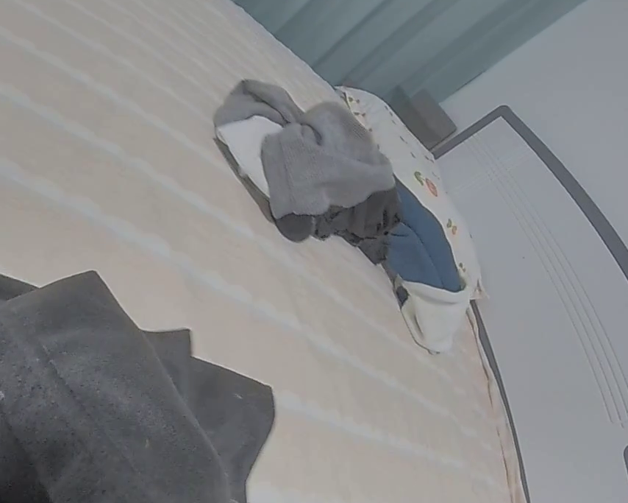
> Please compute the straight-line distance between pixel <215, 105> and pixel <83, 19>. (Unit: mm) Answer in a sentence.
Pixel <215, 105> and pixel <83, 19> sit about 193 millimetres from each other.
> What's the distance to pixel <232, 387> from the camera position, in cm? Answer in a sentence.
In camera coordinates, pixel <232, 387> has a depth of 22.2 centimetres.
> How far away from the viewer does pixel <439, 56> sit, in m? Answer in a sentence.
Measured from the camera, pixel <439, 56> is 1.613 metres away.
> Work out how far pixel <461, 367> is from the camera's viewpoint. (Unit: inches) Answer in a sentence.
The camera is separated from pixel <461, 367> by 30.1 inches.
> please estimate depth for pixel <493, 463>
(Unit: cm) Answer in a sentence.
From the lens, pixel <493, 463> is about 68.8 centimetres away.
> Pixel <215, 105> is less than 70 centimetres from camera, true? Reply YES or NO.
YES
